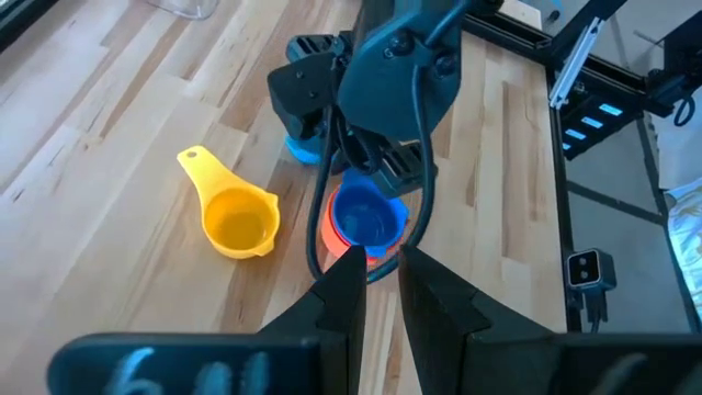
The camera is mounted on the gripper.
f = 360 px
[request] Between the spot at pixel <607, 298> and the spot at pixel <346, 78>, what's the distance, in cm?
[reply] 44.1 cm
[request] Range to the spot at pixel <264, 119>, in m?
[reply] 0.450 m
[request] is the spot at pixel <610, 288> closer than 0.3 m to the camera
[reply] no
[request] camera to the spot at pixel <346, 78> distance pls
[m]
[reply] 0.189 m
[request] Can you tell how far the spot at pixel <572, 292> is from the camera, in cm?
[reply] 46.3 cm
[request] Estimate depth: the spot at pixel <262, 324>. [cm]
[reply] 34.7 cm
